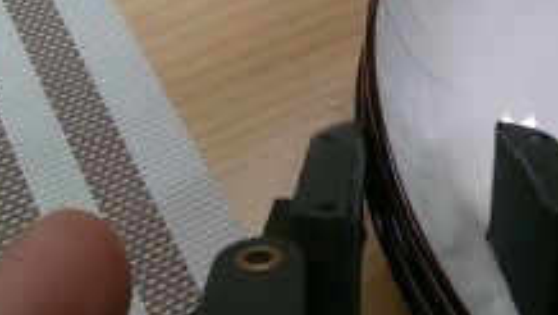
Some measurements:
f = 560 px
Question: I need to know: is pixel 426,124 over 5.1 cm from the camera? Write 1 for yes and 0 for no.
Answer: 1

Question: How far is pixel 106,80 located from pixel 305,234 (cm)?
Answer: About 9.8 cm, straight-line.

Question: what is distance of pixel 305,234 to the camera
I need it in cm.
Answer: About 7.2 cm.

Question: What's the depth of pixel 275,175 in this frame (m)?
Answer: 0.142 m or so.

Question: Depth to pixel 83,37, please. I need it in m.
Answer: Approximately 0.160 m.

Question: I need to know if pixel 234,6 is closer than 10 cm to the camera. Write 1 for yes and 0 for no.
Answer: 0

